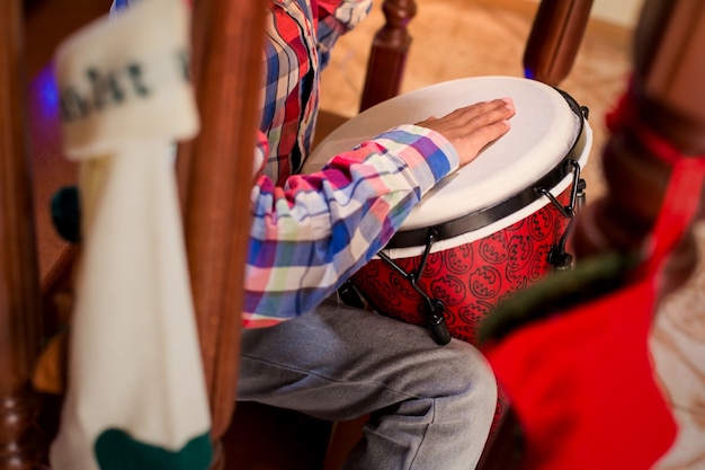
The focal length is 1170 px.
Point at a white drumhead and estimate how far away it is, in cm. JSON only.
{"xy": [492, 165], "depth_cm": 121.0}
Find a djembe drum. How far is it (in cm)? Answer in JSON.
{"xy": [475, 205], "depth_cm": 117.8}
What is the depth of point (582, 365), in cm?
87.8
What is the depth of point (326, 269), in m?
1.090
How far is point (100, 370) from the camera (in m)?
0.903
